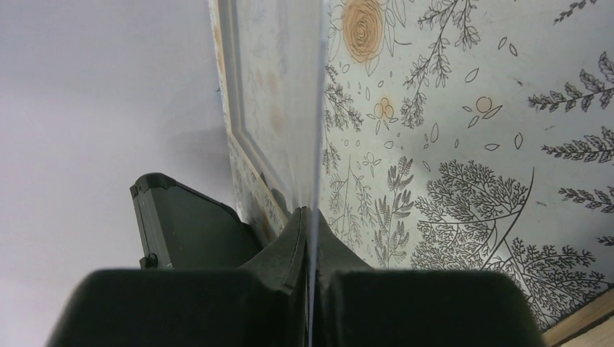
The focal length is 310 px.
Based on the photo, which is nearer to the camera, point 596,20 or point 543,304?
point 596,20

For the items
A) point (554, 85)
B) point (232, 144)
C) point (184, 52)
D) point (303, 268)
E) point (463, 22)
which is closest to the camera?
point (303, 268)

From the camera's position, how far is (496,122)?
0.443 ft

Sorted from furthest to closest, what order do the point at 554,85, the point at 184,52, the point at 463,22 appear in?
the point at 184,52, the point at 463,22, the point at 554,85

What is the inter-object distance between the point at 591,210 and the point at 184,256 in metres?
0.384

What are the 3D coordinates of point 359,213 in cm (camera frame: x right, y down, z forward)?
(4.1, 3.0, 25.8)

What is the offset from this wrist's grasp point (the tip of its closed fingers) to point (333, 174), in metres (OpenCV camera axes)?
(0.022, -0.020, 0.129)

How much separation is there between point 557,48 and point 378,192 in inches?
5.36

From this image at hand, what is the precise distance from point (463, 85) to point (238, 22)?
30.7 centimetres

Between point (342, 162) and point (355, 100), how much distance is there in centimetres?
5.8

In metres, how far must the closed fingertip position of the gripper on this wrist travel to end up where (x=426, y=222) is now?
0.085

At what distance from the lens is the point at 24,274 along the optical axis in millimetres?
563

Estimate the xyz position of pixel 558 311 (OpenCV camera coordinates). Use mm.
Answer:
(109, 59, 136)

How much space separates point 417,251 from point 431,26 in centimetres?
13.6

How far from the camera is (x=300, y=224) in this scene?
0.117 meters

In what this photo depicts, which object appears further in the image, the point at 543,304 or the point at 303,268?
the point at 543,304

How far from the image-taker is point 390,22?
170 mm

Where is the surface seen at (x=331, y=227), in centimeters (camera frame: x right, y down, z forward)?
(2.1, 5.0, 31.3)

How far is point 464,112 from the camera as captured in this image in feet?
0.482

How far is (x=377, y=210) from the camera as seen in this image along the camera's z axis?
23.5cm

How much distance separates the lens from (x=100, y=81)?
453mm

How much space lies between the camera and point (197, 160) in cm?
61.9

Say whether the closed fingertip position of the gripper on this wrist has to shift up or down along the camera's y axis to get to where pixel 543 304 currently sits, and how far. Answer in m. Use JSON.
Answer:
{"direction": "down", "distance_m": 0.040}

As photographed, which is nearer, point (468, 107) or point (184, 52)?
point (468, 107)

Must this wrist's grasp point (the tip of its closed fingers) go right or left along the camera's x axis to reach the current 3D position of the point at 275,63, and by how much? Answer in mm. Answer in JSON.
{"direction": "left", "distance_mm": 33}

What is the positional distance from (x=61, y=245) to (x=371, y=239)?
0.599m

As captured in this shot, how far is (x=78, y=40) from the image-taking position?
0.412 metres
